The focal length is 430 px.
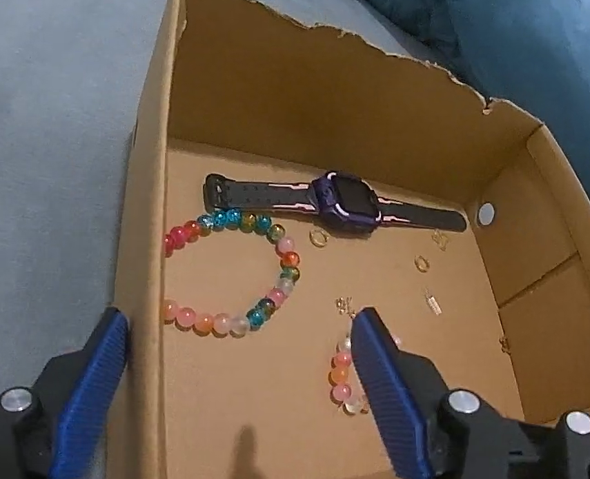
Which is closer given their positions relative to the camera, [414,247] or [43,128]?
[43,128]

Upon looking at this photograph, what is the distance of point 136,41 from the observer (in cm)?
28.7

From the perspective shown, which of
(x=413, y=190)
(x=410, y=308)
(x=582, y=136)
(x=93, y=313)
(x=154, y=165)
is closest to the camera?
(x=154, y=165)

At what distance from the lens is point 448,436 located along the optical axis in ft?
0.240

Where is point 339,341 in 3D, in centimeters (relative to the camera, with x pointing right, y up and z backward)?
(2.6, -5.7, -23.5)

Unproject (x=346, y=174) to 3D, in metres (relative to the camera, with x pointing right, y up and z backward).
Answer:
(0.036, 0.046, -0.296)

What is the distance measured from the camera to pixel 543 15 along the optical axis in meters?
0.377

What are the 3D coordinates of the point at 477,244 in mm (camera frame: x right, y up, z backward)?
(155, -6, -337)

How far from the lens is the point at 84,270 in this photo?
18.8 centimetres

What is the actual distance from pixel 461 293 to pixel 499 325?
4.7 centimetres

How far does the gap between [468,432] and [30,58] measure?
31.2 cm

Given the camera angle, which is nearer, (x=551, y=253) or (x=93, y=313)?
(x=93, y=313)

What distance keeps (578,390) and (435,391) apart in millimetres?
239

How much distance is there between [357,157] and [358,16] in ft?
1.074

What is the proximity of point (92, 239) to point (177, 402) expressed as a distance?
92 mm

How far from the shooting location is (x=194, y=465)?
16.9 cm

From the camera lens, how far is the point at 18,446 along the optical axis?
0.185 feet

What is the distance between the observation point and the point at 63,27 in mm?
259

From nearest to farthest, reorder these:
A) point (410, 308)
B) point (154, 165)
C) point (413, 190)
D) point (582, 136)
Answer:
point (154, 165), point (410, 308), point (413, 190), point (582, 136)

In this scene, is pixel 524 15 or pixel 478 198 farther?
pixel 524 15

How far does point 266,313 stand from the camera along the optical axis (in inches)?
8.69

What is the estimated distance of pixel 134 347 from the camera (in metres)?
0.106

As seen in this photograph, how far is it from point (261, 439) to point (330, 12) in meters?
0.479
